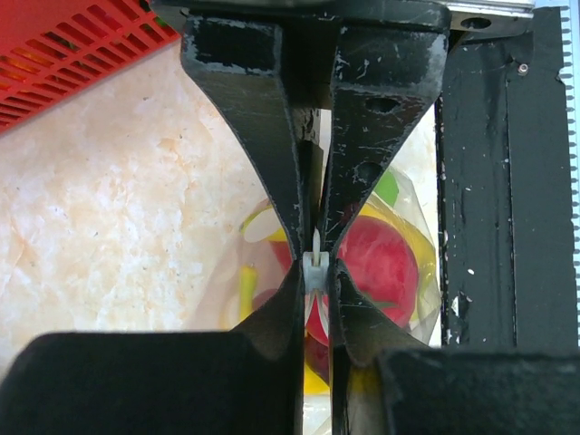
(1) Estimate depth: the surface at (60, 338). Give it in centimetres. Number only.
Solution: 3.5
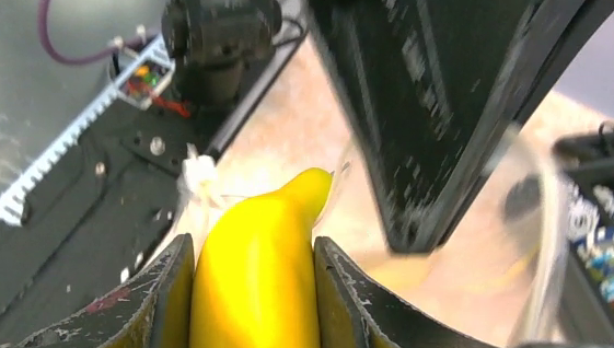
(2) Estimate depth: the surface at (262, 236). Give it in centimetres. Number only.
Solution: 12.7
